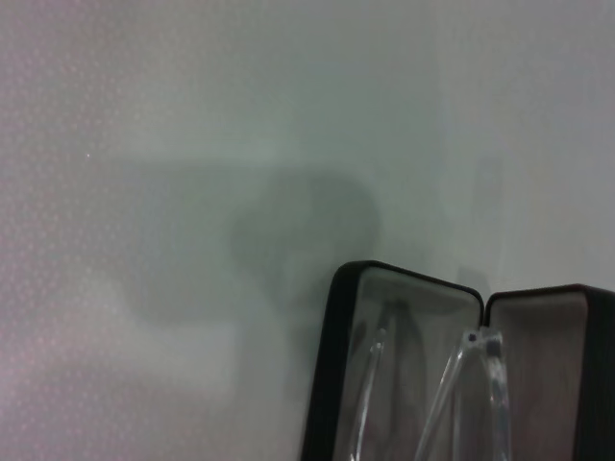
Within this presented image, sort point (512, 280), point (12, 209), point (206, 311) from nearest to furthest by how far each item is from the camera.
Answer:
point (12, 209)
point (206, 311)
point (512, 280)

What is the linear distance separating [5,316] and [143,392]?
39 mm

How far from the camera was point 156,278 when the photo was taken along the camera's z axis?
157 mm

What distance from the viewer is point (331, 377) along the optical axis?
0.573ft

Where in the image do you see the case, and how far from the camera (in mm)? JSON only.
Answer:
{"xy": [335, 384], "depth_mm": 173}

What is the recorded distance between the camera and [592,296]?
158 millimetres

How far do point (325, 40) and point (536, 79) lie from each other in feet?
0.389

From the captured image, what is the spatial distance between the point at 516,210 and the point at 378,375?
0.360 ft

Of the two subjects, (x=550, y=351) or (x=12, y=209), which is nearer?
(x=12, y=209)

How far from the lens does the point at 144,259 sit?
0.155 metres

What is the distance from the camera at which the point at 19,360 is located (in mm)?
137

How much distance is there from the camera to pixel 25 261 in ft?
0.455

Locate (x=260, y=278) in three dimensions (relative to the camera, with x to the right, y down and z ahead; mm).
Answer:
(-16, 14, 175)

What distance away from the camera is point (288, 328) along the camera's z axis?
0.590 feet

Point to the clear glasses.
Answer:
(497, 384)

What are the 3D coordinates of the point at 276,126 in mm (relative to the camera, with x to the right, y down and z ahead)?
(-12, -33, 181)

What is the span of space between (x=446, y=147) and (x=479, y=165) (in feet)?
0.067

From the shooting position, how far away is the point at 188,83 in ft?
0.542

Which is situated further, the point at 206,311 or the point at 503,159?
the point at 503,159
